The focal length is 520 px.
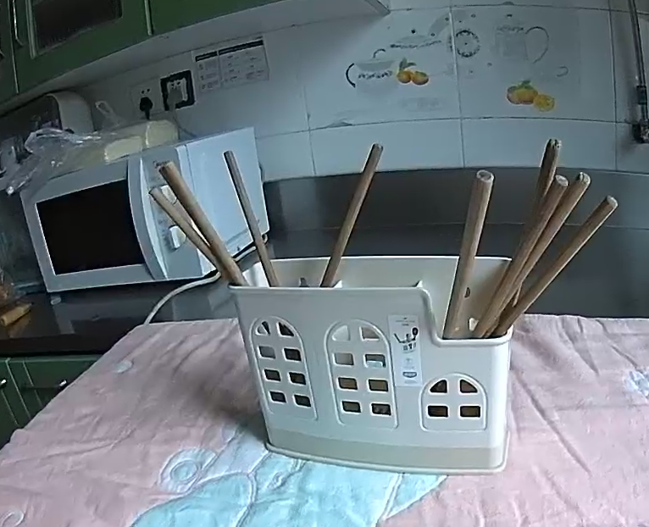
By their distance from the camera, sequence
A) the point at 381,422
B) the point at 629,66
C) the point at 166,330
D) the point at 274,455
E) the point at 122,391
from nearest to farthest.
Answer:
the point at 381,422
the point at 274,455
the point at 122,391
the point at 166,330
the point at 629,66

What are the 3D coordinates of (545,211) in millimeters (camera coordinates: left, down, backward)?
(-107, -30, -242)

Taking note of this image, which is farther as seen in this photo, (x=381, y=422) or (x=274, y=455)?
(x=274, y=455)

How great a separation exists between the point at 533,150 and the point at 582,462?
0.836 meters

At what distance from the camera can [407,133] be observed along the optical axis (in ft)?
3.599

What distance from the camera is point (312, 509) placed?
0.330m

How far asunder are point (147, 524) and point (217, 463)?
0.272 ft

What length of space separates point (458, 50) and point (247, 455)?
3.020ft

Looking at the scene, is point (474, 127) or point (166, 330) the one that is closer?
point (166, 330)

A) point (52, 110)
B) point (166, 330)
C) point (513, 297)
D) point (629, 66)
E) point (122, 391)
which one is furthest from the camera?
point (52, 110)

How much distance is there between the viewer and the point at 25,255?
115.0 cm

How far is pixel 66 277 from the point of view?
1.021 m

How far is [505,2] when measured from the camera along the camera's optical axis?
946 millimetres

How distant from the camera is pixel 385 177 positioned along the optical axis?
111.9 centimetres

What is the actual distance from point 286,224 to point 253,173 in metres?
0.162

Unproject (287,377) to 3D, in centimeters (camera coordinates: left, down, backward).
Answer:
(2.7, 8.2, -37.3)

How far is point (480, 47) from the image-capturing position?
39.10 inches

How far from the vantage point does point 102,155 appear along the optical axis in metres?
0.945

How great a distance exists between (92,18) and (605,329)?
101.1cm

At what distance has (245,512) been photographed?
1.114ft

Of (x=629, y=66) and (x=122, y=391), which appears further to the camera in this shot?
(x=629, y=66)

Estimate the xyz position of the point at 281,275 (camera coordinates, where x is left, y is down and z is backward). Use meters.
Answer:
(0.033, 0.009, -0.410)

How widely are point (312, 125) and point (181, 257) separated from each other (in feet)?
1.436
